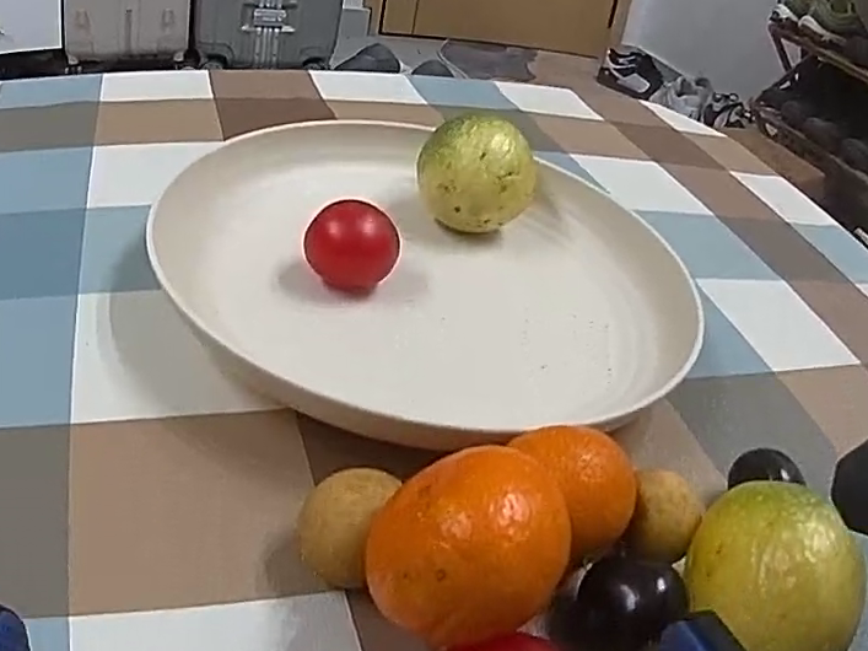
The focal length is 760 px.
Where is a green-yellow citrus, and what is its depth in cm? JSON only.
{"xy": [774, 581], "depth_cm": 15.1}
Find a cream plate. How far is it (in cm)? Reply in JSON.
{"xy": [608, 348], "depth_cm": 29.9}
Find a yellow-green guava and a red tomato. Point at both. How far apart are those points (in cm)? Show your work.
Yellow-green guava: pixel (475, 172), depth: about 33.1 cm
Red tomato: pixel (351, 245), depth: about 29.5 cm
Difference in the image plane: about 7.1 cm
Depth difference = 33.1 - 29.5 = 3.6 cm
Total distance = sqrt(difference in the image plane^2 + depth difference^2) = sqrt(7.1^2 + 3.6^2) = 8.0 cm
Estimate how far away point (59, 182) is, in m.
0.36
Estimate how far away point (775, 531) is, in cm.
15.7
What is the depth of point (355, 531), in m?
0.20
